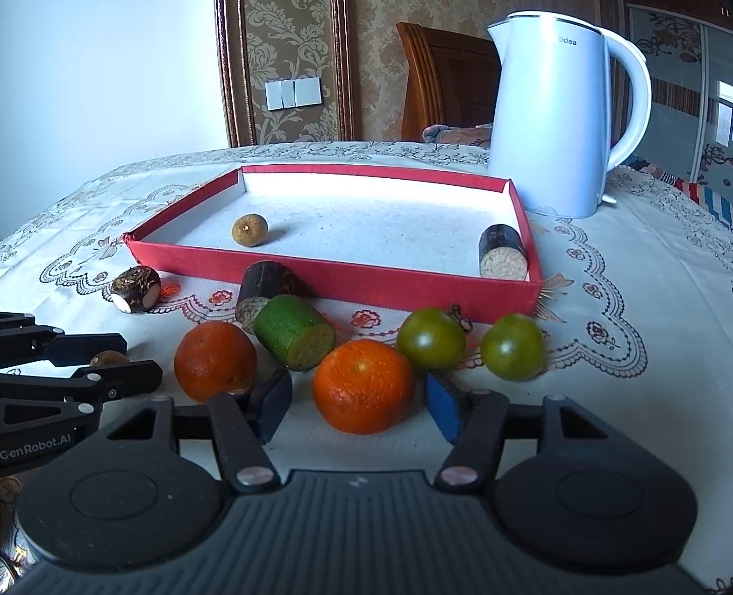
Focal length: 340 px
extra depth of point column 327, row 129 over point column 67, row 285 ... 77.8 cm
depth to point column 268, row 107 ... 89.1 cm
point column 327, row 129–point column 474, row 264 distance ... 95.9 cm
